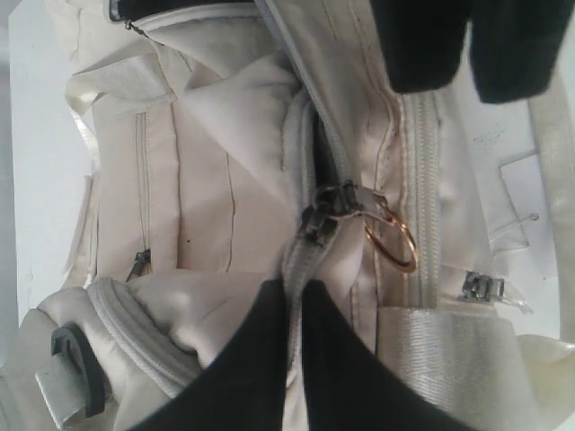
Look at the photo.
Which one's nearer, the point at (253, 407) or the point at (41, 43)? Answer: The point at (253, 407).
Measure the point at (15, 267) to the point at (124, 125), straight line. Answer: 300 mm.
how far the point at (121, 45) from the point at (253, 407) Answer: 396 mm.
How far are the point at (135, 58) and the point at (41, 43) from each other? Answer: 328 mm.
What's the camera depth reading for the point at (121, 45)? Answer: 396 mm.
Give me the depth of the point at (90, 239). Answer: 441 mm.
Looking at this photo, would you say the point at (124, 125) is nearer to the camera than the point at (15, 267)? Write 1 for yes and 0 for no. Answer: 1
